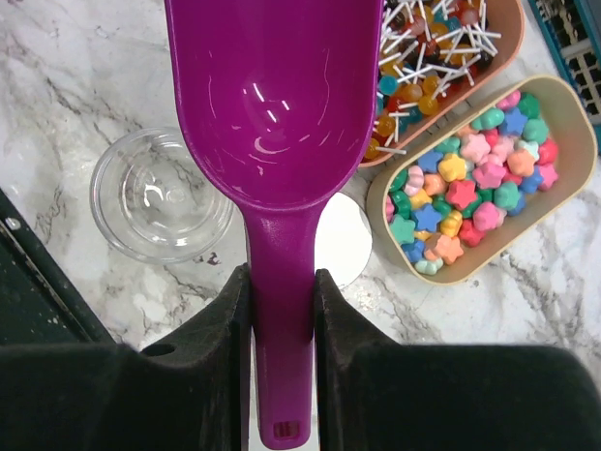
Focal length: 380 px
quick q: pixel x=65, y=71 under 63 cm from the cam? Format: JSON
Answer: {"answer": true}
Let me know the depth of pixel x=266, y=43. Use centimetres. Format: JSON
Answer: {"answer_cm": 11.5}
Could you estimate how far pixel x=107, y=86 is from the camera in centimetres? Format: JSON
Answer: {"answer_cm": 26.7}
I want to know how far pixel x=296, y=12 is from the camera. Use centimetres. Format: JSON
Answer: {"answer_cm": 11.0}
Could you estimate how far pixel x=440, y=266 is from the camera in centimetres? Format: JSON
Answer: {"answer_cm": 30.5}
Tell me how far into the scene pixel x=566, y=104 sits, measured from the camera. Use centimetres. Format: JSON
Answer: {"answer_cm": 29.9}
